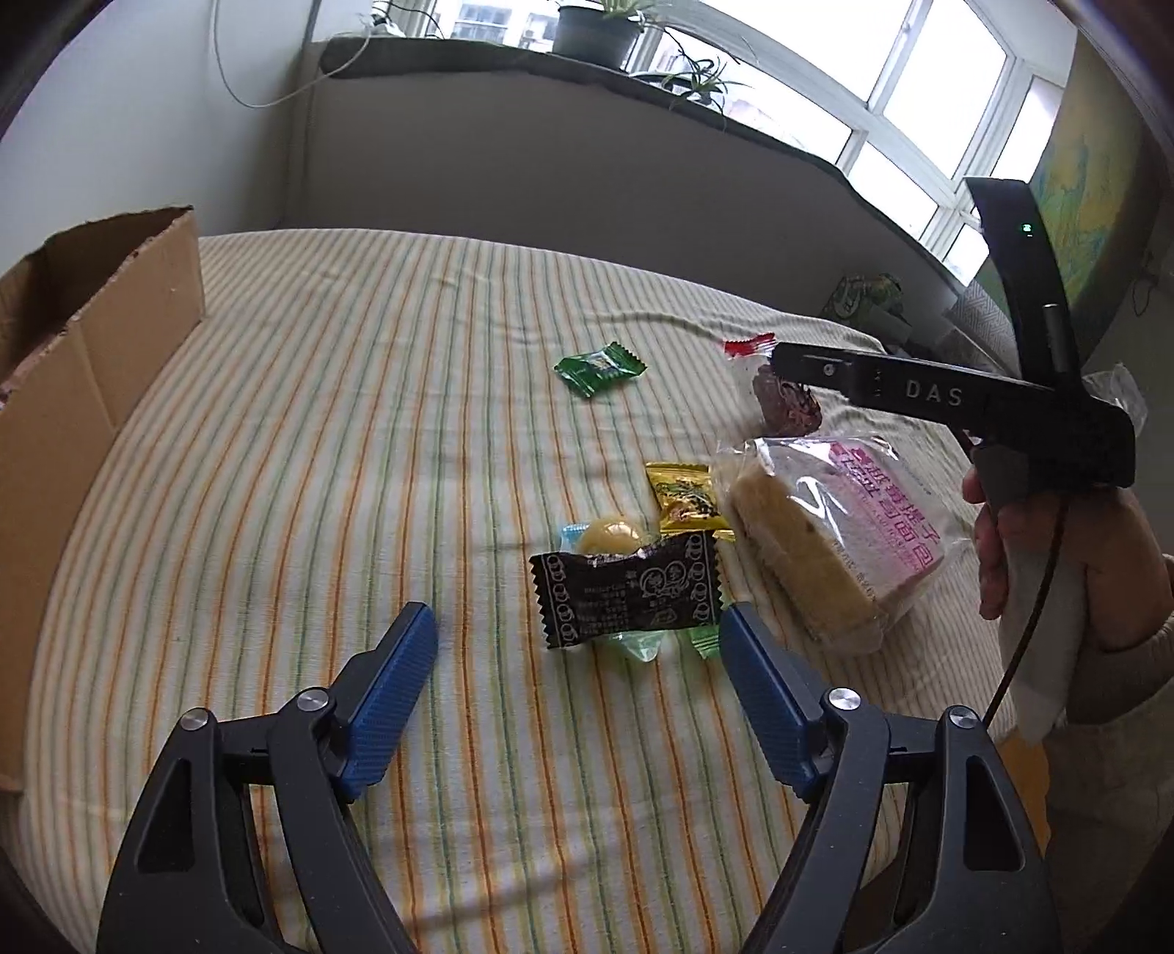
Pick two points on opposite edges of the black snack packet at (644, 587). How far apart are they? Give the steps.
Real size ≈ 5.0 cm
Opposite edges: (537, 603), (719, 577)
Size in pixels = √((719 - 537)² + (603 - 577)²) = 184 px
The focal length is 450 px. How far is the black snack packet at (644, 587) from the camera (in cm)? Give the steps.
Depth = focal length · real size / size in pixels = 450 · 5.0 / 184 = 12.2 cm
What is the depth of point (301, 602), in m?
0.11
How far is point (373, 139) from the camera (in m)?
0.46
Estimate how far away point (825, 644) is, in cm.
14.3
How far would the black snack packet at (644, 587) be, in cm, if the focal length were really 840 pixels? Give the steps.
Depth = focal length · real size / size in pixels = 840 · 5.0 / 184 = 22.8 cm
